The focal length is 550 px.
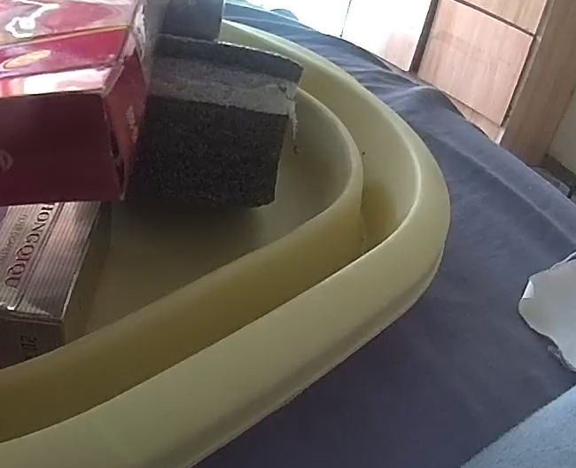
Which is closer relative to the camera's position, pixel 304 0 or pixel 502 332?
pixel 502 332

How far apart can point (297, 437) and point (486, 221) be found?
0.546ft

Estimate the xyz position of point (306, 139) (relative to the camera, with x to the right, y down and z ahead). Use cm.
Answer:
(0.8, -3.5, 20.8)

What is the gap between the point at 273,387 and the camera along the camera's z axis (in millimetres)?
99

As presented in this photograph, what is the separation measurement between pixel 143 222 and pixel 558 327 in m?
0.16

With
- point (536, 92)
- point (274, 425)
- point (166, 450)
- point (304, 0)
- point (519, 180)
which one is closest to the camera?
point (166, 450)

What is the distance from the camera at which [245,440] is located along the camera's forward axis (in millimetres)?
132

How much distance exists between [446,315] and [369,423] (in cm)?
6.4

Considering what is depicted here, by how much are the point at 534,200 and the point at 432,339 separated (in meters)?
0.16

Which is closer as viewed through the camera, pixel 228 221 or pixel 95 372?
pixel 95 372

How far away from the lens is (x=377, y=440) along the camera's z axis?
0.14 metres

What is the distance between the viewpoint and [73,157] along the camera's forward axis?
9.1 centimetres

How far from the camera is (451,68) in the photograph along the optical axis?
1.77 m

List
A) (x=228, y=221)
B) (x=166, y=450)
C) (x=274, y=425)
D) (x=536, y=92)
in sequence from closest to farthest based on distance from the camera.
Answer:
1. (x=166, y=450)
2. (x=274, y=425)
3. (x=228, y=221)
4. (x=536, y=92)

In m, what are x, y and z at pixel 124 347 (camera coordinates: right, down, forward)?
(-0.032, 0.022, 0.105)

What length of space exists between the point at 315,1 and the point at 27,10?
2185 millimetres

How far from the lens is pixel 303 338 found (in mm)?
109

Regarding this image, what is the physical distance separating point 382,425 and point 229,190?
3.16 inches

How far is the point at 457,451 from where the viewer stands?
144mm

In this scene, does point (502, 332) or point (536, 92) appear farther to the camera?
point (536, 92)

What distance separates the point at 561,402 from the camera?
170mm

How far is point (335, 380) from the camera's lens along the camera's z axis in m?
0.15

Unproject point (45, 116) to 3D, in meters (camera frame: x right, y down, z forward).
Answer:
(-0.038, -0.021, 0.086)
